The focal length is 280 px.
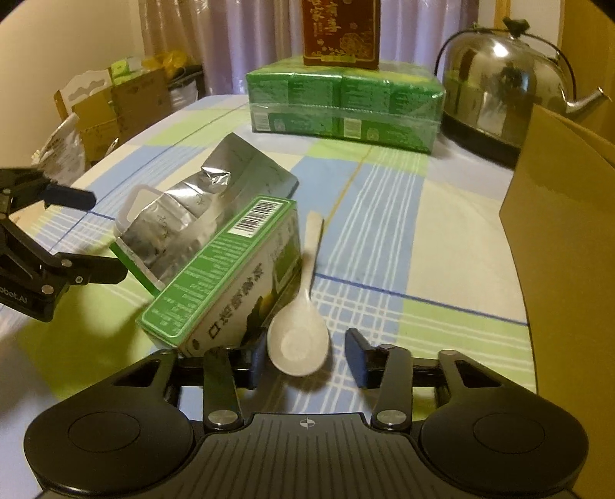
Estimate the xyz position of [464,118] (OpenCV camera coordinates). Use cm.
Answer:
(23.5, -21.5, 33.2)

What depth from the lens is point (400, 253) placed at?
21.0 centimetres

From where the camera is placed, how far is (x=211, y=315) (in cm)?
12.1

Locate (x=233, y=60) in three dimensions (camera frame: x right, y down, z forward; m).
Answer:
(-0.343, -1.004, 1.123)

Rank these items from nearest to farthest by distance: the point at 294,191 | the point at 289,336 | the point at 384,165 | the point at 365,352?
the point at 365,352, the point at 289,336, the point at 294,191, the point at 384,165

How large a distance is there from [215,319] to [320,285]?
3.34 inches

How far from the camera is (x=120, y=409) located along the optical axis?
0.051 meters

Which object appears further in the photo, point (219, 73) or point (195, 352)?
point (219, 73)

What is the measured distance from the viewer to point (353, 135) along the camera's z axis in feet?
1.123

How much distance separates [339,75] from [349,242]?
0.739 ft

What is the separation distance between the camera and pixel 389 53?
3.180 ft

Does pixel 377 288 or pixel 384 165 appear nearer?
pixel 377 288

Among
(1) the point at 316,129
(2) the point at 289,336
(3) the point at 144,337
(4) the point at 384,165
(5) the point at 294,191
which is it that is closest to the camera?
(2) the point at 289,336

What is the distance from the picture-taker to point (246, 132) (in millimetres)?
386

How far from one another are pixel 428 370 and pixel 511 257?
0.627ft

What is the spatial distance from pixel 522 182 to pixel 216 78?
1502 millimetres

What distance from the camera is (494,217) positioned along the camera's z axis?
0.241 metres

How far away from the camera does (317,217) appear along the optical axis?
0.240m

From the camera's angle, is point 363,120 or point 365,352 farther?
point 363,120

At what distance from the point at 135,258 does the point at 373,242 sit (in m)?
0.170

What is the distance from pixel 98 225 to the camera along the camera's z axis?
25.3 cm

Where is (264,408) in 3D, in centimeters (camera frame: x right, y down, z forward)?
(-2.0, 7.4, 13.4)

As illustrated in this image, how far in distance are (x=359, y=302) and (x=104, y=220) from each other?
273 mm
